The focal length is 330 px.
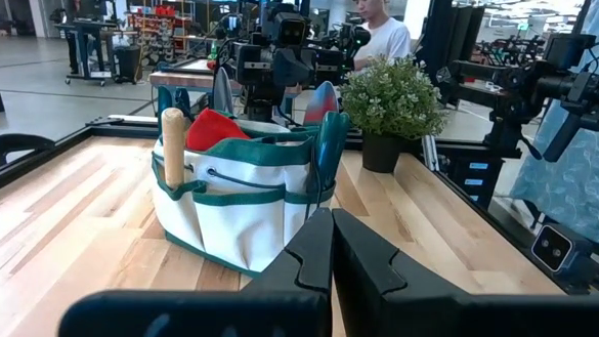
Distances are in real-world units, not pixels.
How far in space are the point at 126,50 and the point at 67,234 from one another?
533.0 cm

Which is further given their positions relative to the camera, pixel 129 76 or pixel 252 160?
pixel 129 76

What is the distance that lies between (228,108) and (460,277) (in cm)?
34.6

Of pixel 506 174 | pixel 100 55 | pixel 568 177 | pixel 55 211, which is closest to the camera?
pixel 55 211

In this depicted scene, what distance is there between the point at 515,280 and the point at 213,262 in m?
0.35

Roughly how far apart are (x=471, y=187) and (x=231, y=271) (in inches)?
27.93

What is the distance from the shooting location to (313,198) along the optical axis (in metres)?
0.32

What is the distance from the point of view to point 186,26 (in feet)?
14.40

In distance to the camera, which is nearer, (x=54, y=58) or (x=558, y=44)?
(x=558, y=44)

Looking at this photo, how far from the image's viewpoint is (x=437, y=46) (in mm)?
722

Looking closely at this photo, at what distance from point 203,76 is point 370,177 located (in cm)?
151.0

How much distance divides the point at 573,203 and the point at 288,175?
3081mm

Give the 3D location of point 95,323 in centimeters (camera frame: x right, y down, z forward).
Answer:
(-2.2, 1.6, 3.5)

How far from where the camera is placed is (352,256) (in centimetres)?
7.7

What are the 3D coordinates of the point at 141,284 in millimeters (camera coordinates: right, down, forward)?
(-160, 118, 334)

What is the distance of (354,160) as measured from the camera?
72.6cm

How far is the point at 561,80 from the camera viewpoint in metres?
0.73

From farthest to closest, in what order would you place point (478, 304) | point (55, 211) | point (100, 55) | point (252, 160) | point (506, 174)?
point (100, 55)
point (506, 174)
point (55, 211)
point (252, 160)
point (478, 304)

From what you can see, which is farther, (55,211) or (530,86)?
(530,86)

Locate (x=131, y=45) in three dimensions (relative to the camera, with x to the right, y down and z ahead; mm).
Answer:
(-2466, -1805, 4850)

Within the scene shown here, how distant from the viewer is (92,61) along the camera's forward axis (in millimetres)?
5085

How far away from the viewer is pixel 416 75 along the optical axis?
23.07 inches

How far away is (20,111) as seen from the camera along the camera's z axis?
3.71 m
